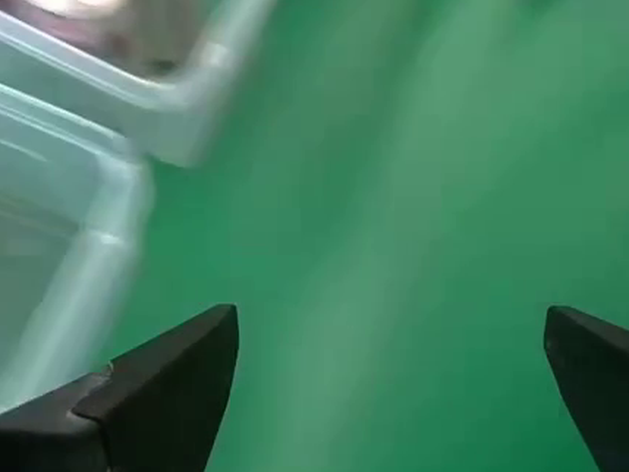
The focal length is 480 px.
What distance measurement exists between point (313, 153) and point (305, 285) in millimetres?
117

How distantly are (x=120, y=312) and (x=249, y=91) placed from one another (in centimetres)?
21.3

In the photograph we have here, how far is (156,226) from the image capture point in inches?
15.24

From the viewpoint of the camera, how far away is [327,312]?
390 millimetres

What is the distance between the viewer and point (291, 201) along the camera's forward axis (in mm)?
407

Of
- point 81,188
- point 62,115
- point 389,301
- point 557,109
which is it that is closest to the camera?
point 62,115

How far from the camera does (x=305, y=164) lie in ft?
1.369

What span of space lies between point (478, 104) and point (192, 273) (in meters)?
0.313

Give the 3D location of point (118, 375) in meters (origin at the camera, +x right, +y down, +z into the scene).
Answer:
(-0.029, 0.021, 0.072)

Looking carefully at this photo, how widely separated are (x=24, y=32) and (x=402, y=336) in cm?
32.4

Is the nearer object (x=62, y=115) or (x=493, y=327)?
(x=62, y=115)

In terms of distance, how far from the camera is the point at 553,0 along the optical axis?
511 millimetres

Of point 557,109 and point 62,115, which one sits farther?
point 557,109

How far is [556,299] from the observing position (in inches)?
16.61

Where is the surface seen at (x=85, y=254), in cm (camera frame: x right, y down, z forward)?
(-17.2, 1.4, 37.3)

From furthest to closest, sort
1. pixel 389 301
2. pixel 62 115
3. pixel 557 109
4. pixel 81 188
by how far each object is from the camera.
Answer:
pixel 557 109, pixel 389 301, pixel 81 188, pixel 62 115

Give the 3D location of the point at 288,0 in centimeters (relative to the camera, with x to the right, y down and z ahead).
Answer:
(-2.4, -22.3, 45.5)

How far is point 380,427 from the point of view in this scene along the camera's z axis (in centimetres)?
37.5

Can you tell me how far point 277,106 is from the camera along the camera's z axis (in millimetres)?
426

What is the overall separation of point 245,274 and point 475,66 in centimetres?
31.0

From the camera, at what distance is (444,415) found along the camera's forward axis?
1.257 feet
